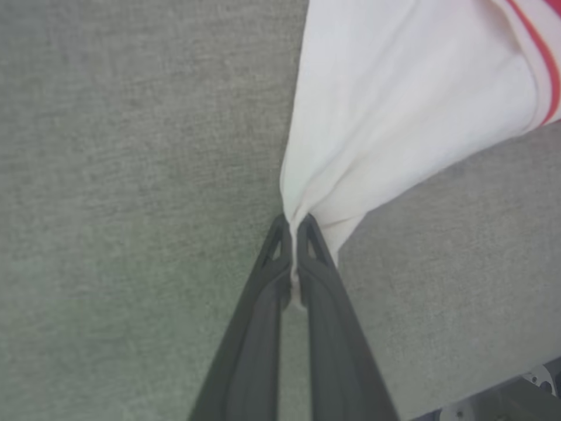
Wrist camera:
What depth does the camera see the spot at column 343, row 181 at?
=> About 10.9cm
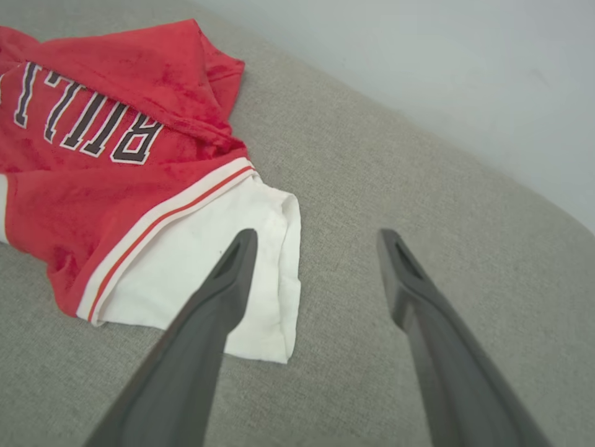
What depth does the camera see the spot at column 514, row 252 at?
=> About 30.0cm
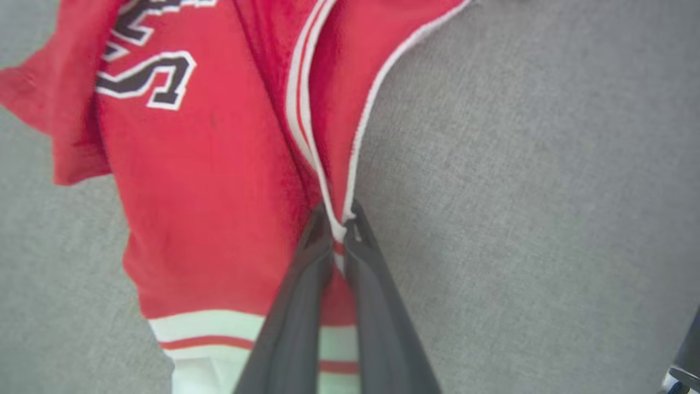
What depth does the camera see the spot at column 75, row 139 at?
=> About 10.3cm
